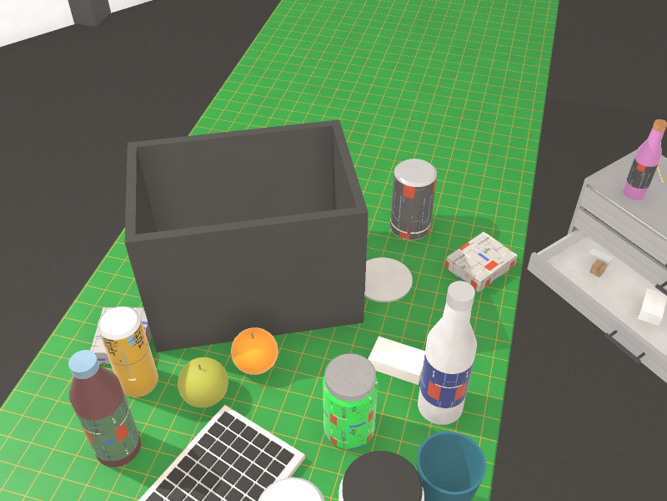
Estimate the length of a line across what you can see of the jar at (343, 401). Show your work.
True span ≈ 6.2 cm
Edge pixels: (323, 401), (376, 401)
Span in the image = 376 − 323 = 53 px
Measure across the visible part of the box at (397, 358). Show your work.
True span ≈ 4.6 cm
Edge pixels: (392, 376), (402, 344)
Span in the image = √((402 − 392)² + (376 − 344)²) = 34 px
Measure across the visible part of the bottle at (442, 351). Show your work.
True span ≈ 5.8 cm
Edge pixels: (425, 349), (474, 356)
Span in the image = √((474 − 425)² + (356 − 349)²) = 49 px
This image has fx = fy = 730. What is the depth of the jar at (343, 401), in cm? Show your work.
Distance from the camera = focal length × true span ÷ span in the image = 730 × 6.2 ÷ 53 = 85.4 cm
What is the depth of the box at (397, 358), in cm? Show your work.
Distance from the camera = focal length × true span ÷ span in the image = 730 × 4.6 ÷ 34 = 98.8 cm
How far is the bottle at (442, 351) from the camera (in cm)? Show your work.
Distance from the camera = focal length × true span ÷ span in the image = 730 × 5.8 ÷ 49 = 86.4 cm
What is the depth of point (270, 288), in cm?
98.8
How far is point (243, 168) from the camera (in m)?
1.073
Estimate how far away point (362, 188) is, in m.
1.287
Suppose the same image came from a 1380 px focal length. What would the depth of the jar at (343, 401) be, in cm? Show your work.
Distance from the camera = focal length × true span ÷ span in the image = 1380 × 6.2 ÷ 53 = 161.4 cm
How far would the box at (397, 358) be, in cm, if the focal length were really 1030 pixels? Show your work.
Distance from the camera = focal length × true span ÷ span in the image = 1030 × 4.6 ÷ 34 = 139.4 cm
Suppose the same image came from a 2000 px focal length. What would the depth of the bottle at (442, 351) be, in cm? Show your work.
Distance from the camera = focal length × true span ÷ span in the image = 2000 × 5.8 ÷ 49 = 236.7 cm
